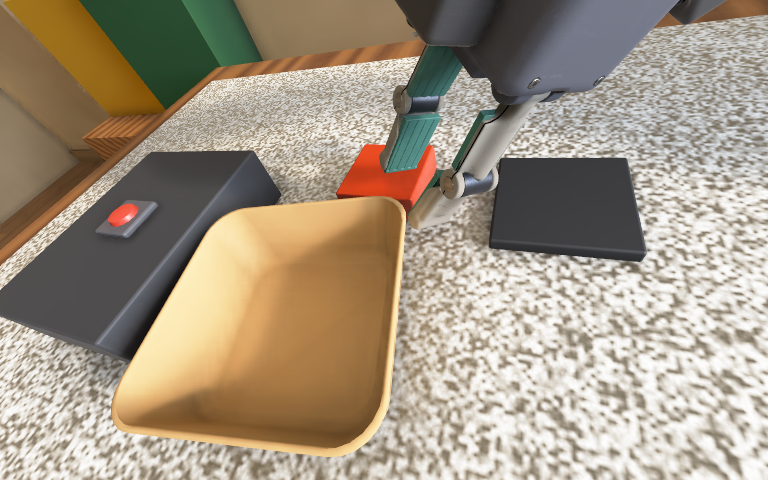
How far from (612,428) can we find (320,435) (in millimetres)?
123

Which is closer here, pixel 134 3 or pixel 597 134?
pixel 597 134

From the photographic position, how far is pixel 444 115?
0.309 meters

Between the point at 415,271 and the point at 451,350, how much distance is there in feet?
0.178

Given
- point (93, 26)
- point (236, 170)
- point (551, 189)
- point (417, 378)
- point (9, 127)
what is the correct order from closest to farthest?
point (417, 378), point (551, 189), point (236, 170), point (93, 26), point (9, 127)

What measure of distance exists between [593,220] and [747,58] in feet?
0.742

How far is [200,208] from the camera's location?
220 mm

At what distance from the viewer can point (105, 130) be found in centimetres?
86.7

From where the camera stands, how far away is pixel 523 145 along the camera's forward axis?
0.256 metres

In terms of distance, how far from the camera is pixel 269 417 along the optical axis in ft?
0.543

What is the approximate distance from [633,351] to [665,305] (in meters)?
0.031

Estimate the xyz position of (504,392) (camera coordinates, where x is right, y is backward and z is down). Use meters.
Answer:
(0.056, -0.152, 0.071)

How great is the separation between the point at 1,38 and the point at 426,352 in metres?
2.691

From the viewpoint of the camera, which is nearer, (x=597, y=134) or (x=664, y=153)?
(x=664, y=153)

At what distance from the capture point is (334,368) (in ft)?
0.575

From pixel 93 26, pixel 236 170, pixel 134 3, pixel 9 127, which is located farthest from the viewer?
pixel 9 127

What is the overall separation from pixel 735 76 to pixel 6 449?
1.831 ft

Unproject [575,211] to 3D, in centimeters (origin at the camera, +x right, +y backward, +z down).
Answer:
(11.6, -19.7, -1.7)

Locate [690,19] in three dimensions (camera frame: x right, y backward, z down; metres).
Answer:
(0.134, -0.143, -0.097)

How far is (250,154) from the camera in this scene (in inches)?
9.92

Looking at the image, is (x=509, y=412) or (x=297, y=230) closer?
(x=509, y=412)

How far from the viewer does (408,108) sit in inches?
6.89

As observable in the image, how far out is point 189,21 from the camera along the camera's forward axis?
1.913ft
